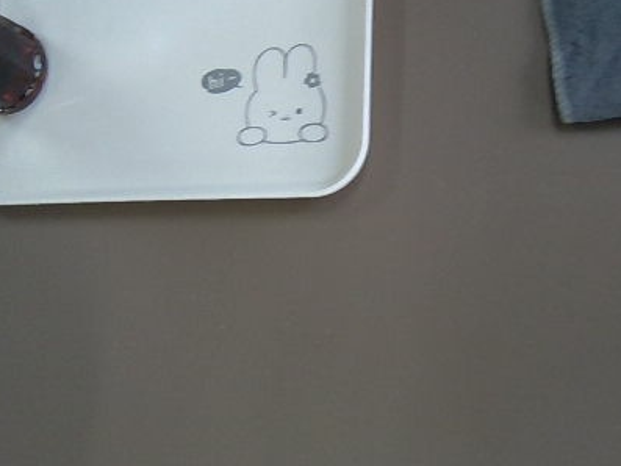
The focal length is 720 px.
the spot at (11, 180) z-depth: 52.4 centimetres
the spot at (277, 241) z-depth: 43.8 centimetres
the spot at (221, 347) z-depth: 44.2 centimetres
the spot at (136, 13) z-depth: 50.4 centimetres
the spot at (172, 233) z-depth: 46.8 centimetres
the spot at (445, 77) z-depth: 41.1 centimetres
